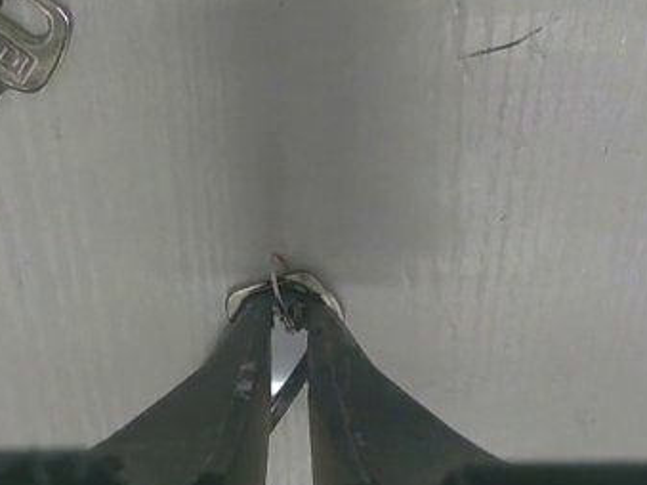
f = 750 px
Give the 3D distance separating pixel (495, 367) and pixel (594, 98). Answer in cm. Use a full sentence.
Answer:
A straight line from pixel (495, 367) to pixel (594, 98) would be 6.3 cm long.
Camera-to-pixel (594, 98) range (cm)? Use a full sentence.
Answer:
The photo places pixel (594, 98) at a depth of 14.3 cm.
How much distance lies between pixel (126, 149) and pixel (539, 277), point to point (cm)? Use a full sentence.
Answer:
The segment joining pixel (126, 149) and pixel (539, 277) has a length of 9.1 cm.
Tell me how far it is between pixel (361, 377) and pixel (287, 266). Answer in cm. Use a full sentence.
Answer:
Going straight from pixel (361, 377) to pixel (287, 266) covers 6.0 cm.
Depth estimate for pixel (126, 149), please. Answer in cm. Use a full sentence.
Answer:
The camera is separated from pixel (126, 149) by 15.1 cm.
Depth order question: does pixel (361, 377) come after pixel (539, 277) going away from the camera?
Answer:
no
